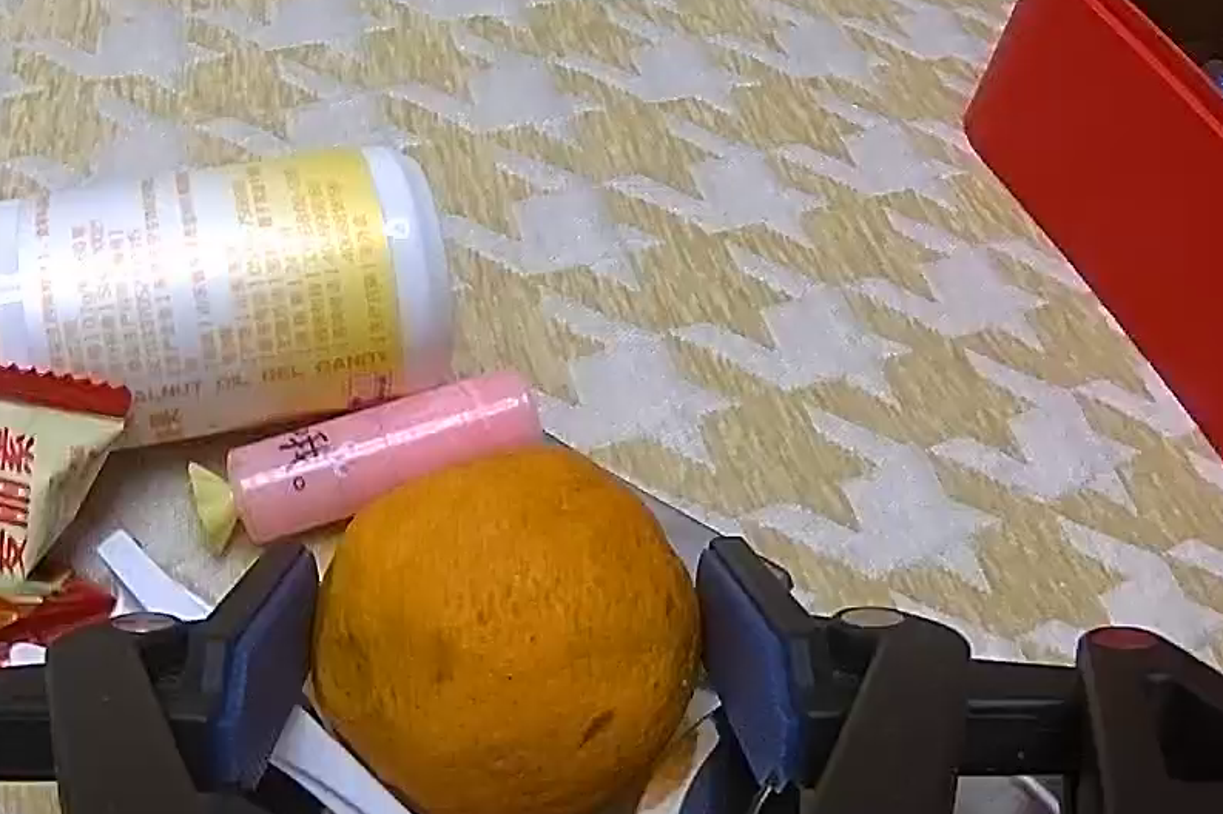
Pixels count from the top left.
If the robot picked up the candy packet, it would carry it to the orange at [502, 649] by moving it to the right in the frame.
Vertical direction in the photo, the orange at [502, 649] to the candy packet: up.
